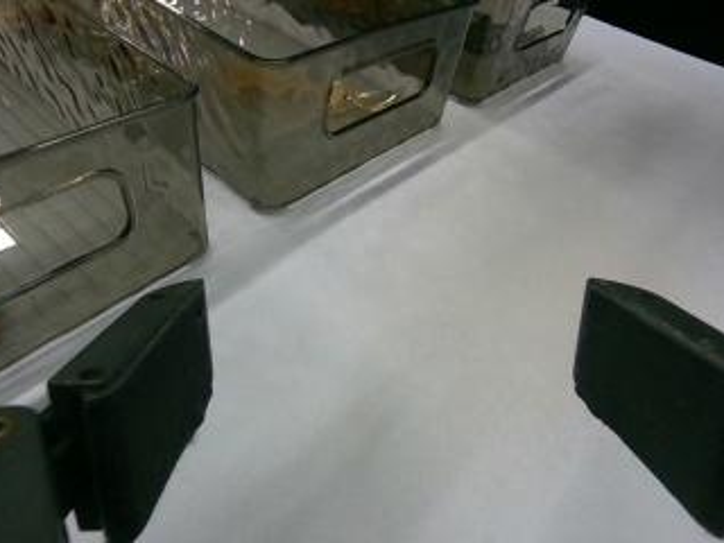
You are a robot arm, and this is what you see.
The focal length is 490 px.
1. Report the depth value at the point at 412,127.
Approx. 29.4 cm
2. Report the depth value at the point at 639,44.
Approx. 48.5 cm
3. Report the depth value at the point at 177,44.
Approx. 21.0 cm
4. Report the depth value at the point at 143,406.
Approx. 6.9 cm
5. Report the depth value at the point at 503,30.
Approx. 30.7 cm
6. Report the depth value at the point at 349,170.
Approx. 26.7 cm
